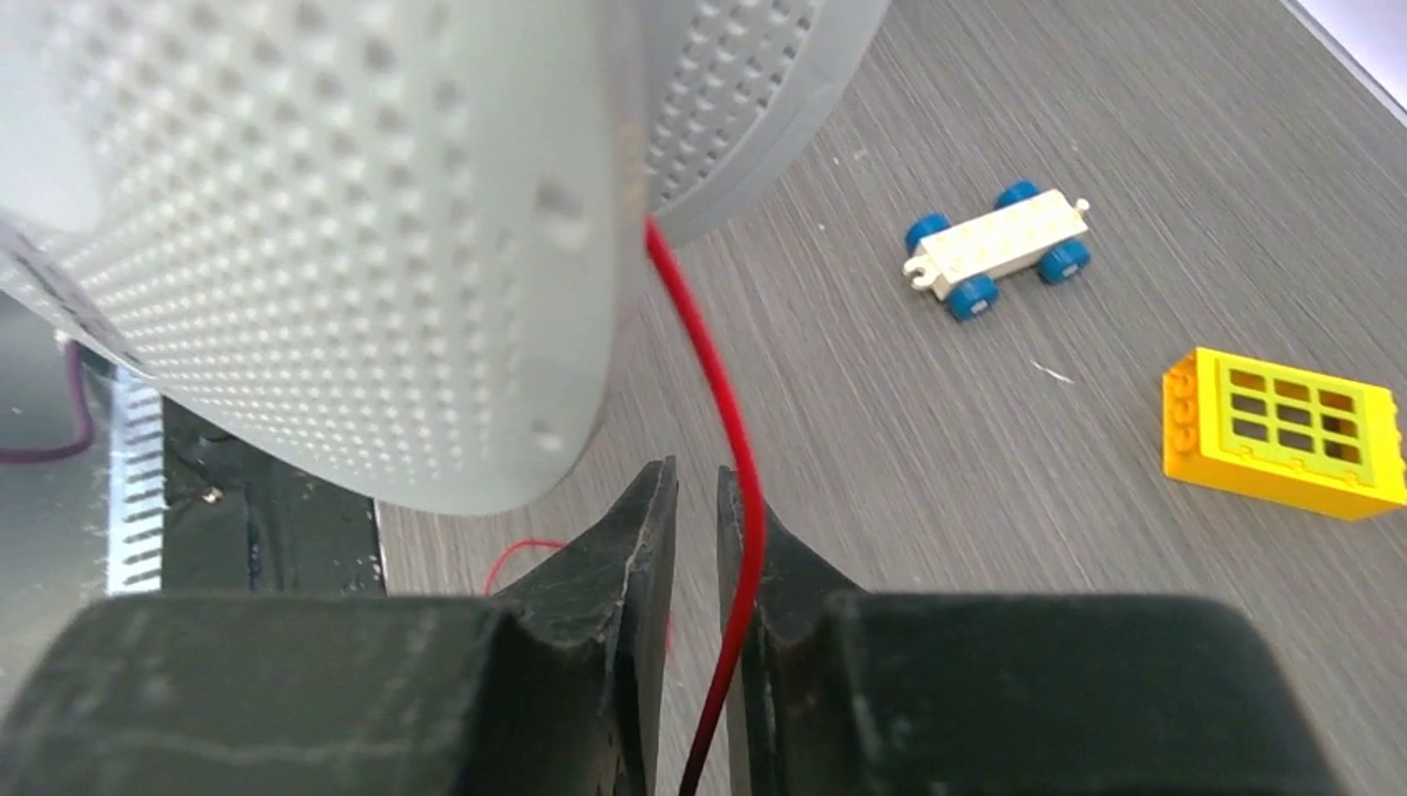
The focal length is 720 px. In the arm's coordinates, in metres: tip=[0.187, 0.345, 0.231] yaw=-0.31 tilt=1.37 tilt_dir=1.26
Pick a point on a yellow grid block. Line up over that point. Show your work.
Yellow grid block: pixel (1281, 435)
Where the gripper would land: (694, 647)
Offset right in the picture ~ 0.291 m
Offset up in the picture ~ 0.095 m
Picture right, in the arm's axes = (cos(yaw), sin(yaw)) = (cos(-0.31), sin(-0.31)) = (0.952, -0.305)
Picture up, in the arm's axes = (-sin(yaw), cos(yaw)) = (0.305, 0.952)
Move = offset right * picture right + offset up * picture up = 0.291 * (0.952, -0.305) + 0.095 * (0.305, 0.952) = (0.306, 0.002) m
Goal = tip + move = (0.187, 0.345) + (0.306, 0.002) = (0.493, 0.347) m
Distance to move = sqrt(0.306**2 + 0.002**2) = 0.306 m
Already lined up (within 0.02 m)? 0.306 >= 0.02, so no
